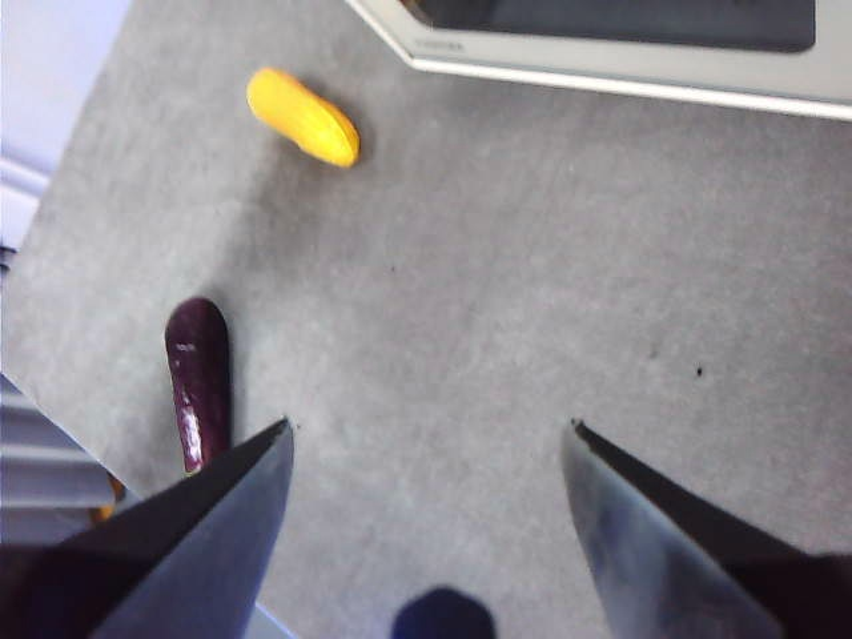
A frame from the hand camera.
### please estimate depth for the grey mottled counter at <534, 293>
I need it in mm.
367

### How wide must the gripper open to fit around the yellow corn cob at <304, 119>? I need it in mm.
40

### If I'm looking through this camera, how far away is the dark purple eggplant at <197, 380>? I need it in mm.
457

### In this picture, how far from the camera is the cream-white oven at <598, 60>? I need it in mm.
328

